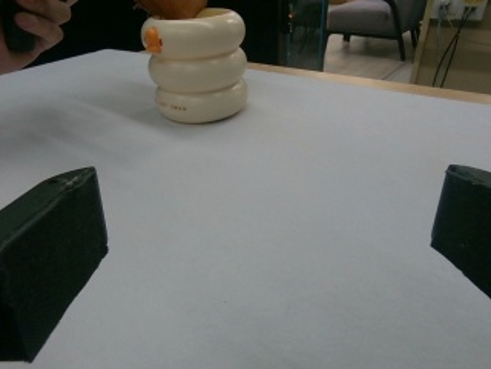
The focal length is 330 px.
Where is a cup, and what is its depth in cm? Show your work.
Pixel: (198, 65)
Edges: (147, 68), (245, 63)
Apparent span = √((245 - 147)² + (68 - 63)²) = 98 px
True span ≈ 9.8 cm
Depth = focal length · true span / apparent span = 330 · 9.8 / 98 = 33.0 cm
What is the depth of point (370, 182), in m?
0.247
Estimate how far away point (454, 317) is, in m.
0.153
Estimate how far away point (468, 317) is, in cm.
15.3
